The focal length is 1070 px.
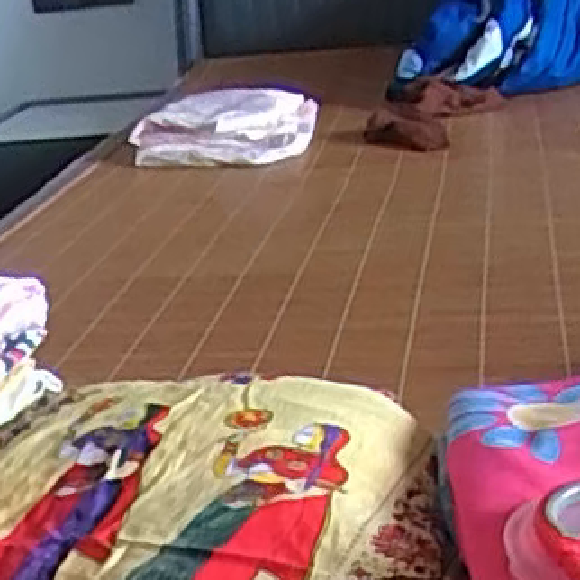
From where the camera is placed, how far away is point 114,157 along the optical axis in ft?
5.59

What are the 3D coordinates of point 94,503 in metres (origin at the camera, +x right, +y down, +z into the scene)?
(-0.097, 0.106, 0.524)

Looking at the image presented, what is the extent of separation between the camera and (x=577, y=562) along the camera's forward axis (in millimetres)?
426

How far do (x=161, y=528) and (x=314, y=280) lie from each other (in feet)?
2.09

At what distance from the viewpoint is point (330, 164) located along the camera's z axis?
1.55 m

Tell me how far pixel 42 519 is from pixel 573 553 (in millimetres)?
256

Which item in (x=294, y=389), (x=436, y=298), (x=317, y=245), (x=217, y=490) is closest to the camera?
(x=217, y=490)

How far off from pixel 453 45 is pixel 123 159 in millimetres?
599

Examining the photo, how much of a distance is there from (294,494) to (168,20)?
252.5cm

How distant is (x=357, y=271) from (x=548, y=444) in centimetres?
59.6

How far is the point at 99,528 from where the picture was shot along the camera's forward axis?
0.50m

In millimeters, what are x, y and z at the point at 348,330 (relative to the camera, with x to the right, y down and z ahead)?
(52, 37, 963)

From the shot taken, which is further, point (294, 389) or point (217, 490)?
point (294, 389)

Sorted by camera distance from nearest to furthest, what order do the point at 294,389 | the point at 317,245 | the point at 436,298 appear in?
the point at 294,389
the point at 436,298
the point at 317,245

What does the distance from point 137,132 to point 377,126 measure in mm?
372

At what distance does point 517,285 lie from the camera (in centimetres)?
102.7

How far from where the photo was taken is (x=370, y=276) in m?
1.08

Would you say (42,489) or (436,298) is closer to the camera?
(42,489)

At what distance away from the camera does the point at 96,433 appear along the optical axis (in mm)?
578

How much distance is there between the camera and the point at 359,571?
18.39 inches

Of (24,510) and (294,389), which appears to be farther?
(294,389)

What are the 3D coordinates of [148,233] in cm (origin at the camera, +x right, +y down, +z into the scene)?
(-18.0, -7.1, 136.2)

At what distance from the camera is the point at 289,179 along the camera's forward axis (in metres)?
1.53
